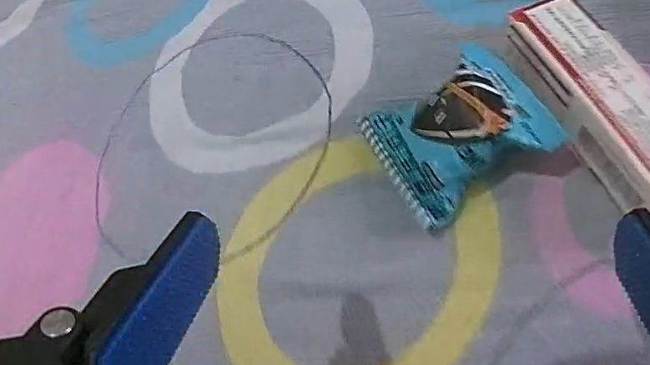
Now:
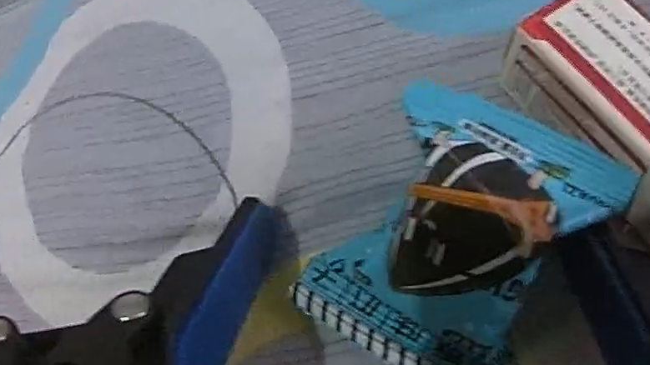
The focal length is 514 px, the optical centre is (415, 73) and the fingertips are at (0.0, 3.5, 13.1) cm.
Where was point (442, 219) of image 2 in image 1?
[449, 100]
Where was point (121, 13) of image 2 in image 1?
out of view
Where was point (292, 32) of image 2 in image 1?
[376, 11]
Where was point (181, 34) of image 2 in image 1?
[304, 4]
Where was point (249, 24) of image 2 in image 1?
[350, 3]
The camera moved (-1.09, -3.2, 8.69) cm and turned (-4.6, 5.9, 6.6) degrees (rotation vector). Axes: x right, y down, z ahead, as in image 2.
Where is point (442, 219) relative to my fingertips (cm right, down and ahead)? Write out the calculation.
In image 1: (449, 100)
Lens distortion: small
Corrected for the turn = (449, 100) rotated by (4.6, -5.9, -6.6) degrees = (397, 58)
Parallax in y = 58 - 219 = -161 px
Pixels from centre = 58 - 73 = -15 px
Depth = (focal length · move down - pixels from centre · move ahead) / parallax = (514 · (-3.2) - (-15) · 8.69) / (-161) = (-1644.8 - (-130.35)) / (-161) = -1514.45 / (-161) = 9.4 cm
Right of the camera = (x - centre x) · depth / focal length = (442 - 415) · 9.4 / 514 = 0.5 cm
Down from the camera = (y - centre y) · depth / focal length = (219 - 73) · 9.4 / 514 = 2.7 cm
From the fingertips = (right, down, depth) - fingertips = (0.5, 2.7, 9.4) - (0.0, 3.5, 13.1) = (0.5, -0.8, -3.7) cm
Between the fingers? maybe
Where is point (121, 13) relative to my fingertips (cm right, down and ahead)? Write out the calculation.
In image 1: out of view, so can't triangulate
Estimated depth ≈ 14.8 cm
Right of the camera ≈ -9.6 cm
Down from the camera ≈ -2.0 cm
From the fingertips = (right, down, depth) - fingertips = (-9.6, -2.0, 14.8) - (0.0, 3.5, 13.1) = (-9.6, -5.5, 1.7) cm
Between the fingers? no
